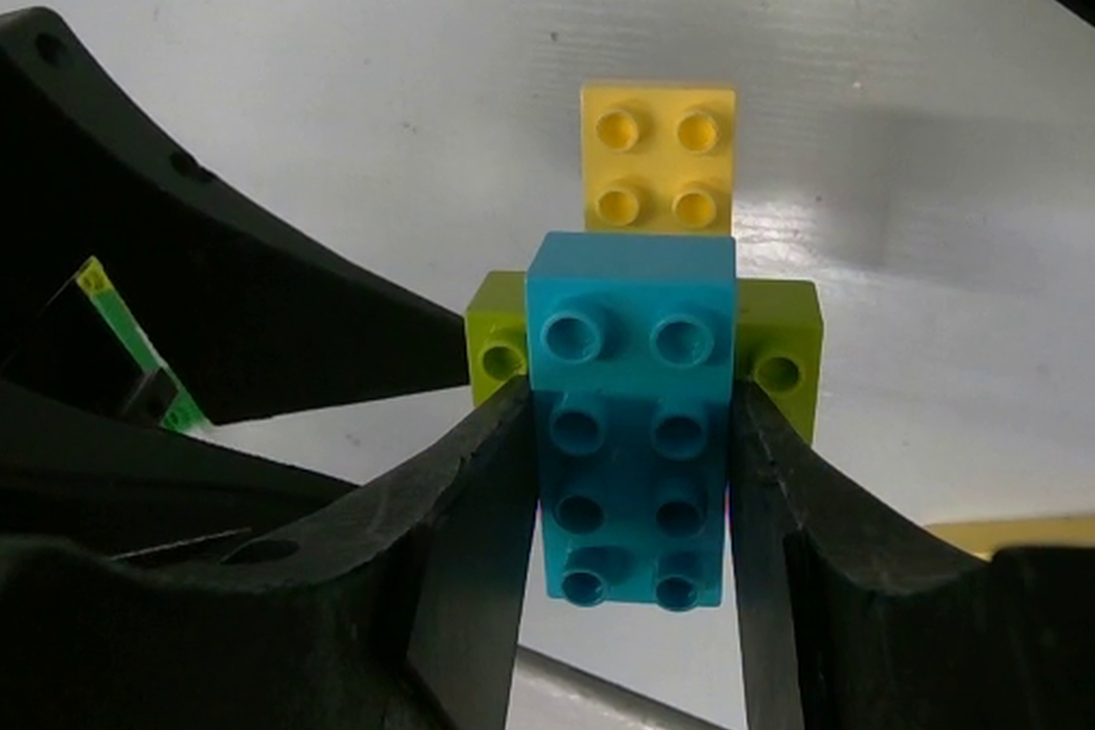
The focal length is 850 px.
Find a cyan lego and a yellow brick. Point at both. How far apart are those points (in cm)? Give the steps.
Cyan lego: pixel (631, 313), depth ≈ 13.1 cm
Yellow brick: pixel (655, 141), depth ≈ 16.3 cm
Difference across the image ≈ 3.3 cm
Depth difference = 16.3 - 13.1 = 3.2 cm
Distance = √(difference across the image² + depth difference²) = √(3.3² + 3.2²) = 4.6 cm
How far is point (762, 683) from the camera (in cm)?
9.0
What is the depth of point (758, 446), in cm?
10.9
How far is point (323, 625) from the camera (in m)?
0.056
